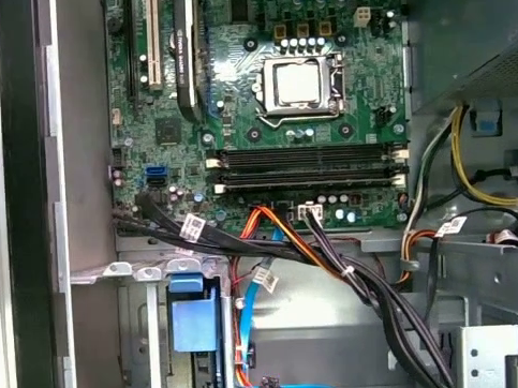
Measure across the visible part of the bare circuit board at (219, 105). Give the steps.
Real span ≈ 24.4 cm
Edges: (109, 105), (404, 105)
Span in the image = 404 - 109 = 295 px
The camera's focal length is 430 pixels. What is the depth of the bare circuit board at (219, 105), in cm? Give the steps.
Distance from the camera = focal length * real span / span in the image = 430 * 24.4 / 295 = 35.6 cm
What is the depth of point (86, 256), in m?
0.29
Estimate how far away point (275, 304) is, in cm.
37.2
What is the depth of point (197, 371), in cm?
22.2
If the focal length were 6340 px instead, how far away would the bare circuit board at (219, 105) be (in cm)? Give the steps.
Distance from the camera = focal length * real span / span in the image = 6340 * 24.4 / 295 = 524.4 cm
